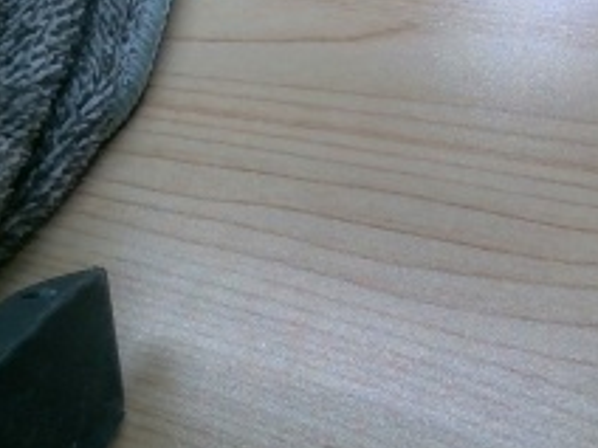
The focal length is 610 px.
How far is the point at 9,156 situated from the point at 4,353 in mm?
55

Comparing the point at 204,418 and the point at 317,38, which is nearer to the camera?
the point at 204,418

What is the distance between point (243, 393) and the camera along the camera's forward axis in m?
0.10

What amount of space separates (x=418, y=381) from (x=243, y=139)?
60 mm

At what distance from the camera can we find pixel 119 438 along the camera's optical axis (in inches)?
4.03

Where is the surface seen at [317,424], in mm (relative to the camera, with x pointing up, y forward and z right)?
(-33, 99, 3)

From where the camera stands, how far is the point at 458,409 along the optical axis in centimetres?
9.7

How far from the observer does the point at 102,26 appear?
13.4cm

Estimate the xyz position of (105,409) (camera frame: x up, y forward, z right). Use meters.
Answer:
(-0.025, 0.085, -0.026)

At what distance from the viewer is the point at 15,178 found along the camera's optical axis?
116mm

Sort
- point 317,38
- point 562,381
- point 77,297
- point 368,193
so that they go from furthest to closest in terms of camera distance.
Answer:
point 317,38
point 368,193
point 562,381
point 77,297

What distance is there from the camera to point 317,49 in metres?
0.14

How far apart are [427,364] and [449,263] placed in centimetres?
2.0

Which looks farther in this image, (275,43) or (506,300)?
(275,43)

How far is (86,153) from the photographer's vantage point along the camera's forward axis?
124mm

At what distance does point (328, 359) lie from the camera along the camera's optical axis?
0.342 ft

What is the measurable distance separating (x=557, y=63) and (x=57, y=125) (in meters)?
0.10

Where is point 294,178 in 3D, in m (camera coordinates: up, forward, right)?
(0.009, 0.122, 0.000)

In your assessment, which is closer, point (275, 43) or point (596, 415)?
point (596, 415)

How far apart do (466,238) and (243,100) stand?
0.06m

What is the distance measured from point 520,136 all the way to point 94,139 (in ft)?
0.28

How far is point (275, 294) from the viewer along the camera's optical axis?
0.364 feet

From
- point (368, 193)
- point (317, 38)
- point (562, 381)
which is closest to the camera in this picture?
point (562, 381)
